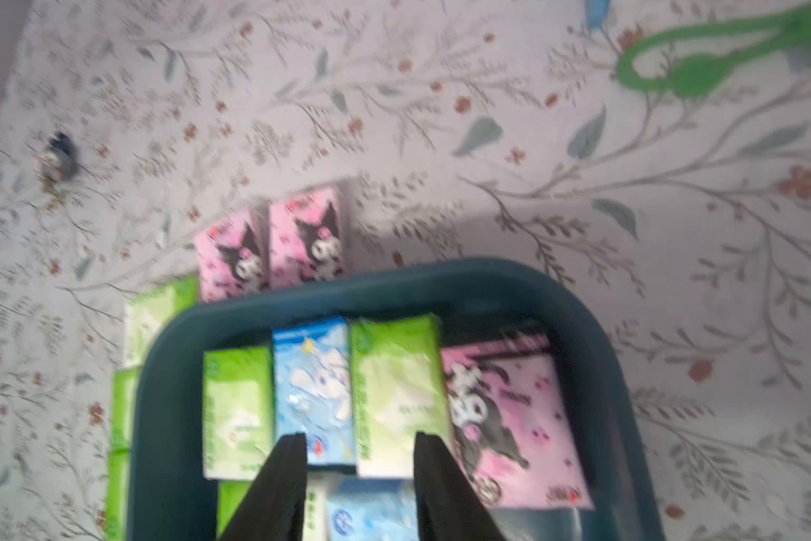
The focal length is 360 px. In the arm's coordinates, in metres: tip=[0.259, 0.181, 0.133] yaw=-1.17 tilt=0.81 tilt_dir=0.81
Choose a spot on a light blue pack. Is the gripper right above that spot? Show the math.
Light blue pack: at (311, 348)
Going straight down, the gripper lands at: (430, 412)
Error right in the image ~ -0.068 m
Error up in the image ~ 0.029 m
Image right, in the arm's axes = (cos(yaw), sin(yaw)) = (cos(-1.17), sin(-1.17)) = (0.390, -0.921)
Image up, in the arm's axes = (-sin(yaw), cos(yaw)) = (0.921, 0.390)
Move = error right * image right + error up * image up = -0.068 * (0.390, -0.921) + 0.029 * (0.921, 0.390) = (0.000, 0.074) m
Goal = tip + move = (0.259, 0.181) + (0.000, 0.074) = (0.259, 0.255) m
Length of the move = sqrt(0.000**2 + 0.074**2) = 0.074 m
Lined up (within 0.02 m)? 0.074 >= 0.02, so no
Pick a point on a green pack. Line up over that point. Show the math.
Green pack: at (400, 390)
Going straight down, the gripper lands at: (430, 412)
Error right in the image ~ -0.015 m
Error up in the image ~ 0.008 m
Image right, in the arm's axes = (cos(yaw), sin(yaw)) = (cos(-1.17), sin(-1.17)) = (0.390, -0.921)
Image up, in the arm's axes = (-sin(yaw), cos(yaw)) = (0.921, 0.390)
Move = error right * image right + error up * image up = -0.015 * (0.390, -0.921) + 0.008 * (0.921, 0.390) = (0.002, 0.017) m
Goal = tip + move = (0.259, 0.181) + (0.002, 0.017) = (0.261, 0.198) m
Length of the move = sqrt(0.002**2 + 0.017**2) = 0.017 m
Already lined up (within 0.02 m)? 0.017 < 0.02, so yes
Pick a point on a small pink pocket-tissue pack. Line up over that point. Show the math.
Small pink pocket-tissue pack: at (516, 454)
Going straight down, the gripper lands at: (430, 412)
Error right in the image ~ 0.037 m
Error up in the image ~ -0.015 m
Image right, in the arm's axes = (cos(yaw), sin(yaw)) = (cos(-1.17), sin(-1.17)) = (0.390, -0.921)
Image up, in the arm's axes = (-sin(yaw), cos(yaw)) = (0.921, 0.390)
Move = error right * image right + error up * image up = 0.037 * (0.390, -0.921) + (-0.015) * (0.921, 0.390) = (0.001, -0.040) m
Goal = tip + move = (0.259, 0.181) + (0.001, -0.040) = (0.260, 0.141) m
Length of the move = sqrt(0.001**2 + (-0.040)**2) = 0.040 m
Already lined up (within 0.02 m)? 0.040 >= 0.02, so no
